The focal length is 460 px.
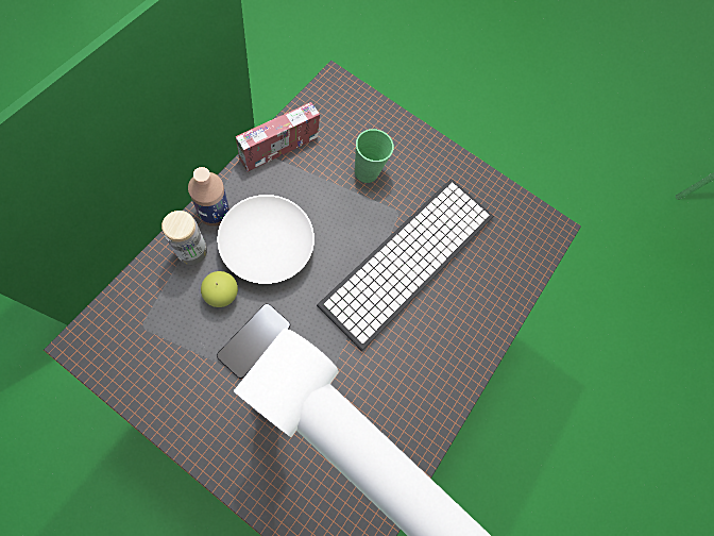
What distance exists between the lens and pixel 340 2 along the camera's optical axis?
7.610ft

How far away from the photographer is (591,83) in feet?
7.766

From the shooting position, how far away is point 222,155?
5.339 ft

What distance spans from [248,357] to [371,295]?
10.90 inches

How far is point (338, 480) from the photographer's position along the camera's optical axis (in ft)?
2.759

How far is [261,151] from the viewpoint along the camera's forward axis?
0.982 m

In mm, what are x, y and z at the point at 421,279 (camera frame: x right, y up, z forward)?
(134, -24, 980)

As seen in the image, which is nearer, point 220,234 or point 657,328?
point 220,234

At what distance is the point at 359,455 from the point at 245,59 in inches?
53.27

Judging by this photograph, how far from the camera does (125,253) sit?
1469 millimetres

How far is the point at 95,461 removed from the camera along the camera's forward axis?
149.9 cm

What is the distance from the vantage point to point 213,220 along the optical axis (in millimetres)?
940

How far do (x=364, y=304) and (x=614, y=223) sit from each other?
1642mm

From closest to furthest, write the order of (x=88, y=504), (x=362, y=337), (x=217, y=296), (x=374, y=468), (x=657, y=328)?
(x=374, y=468), (x=217, y=296), (x=362, y=337), (x=88, y=504), (x=657, y=328)

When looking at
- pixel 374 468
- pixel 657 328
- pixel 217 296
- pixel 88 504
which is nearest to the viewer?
pixel 374 468

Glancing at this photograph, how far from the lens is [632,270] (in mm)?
2042

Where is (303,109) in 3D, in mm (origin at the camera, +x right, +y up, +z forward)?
(-118, 344, 990)

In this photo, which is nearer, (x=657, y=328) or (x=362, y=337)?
(x=362, y=337)

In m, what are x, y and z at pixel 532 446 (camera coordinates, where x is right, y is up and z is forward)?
(0.643, -0.655, 1.734)

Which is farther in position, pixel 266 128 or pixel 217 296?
pixel 266 128

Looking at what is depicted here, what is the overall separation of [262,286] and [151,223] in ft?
2.503

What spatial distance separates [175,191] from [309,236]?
0.771m

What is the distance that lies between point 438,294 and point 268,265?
1.195ft
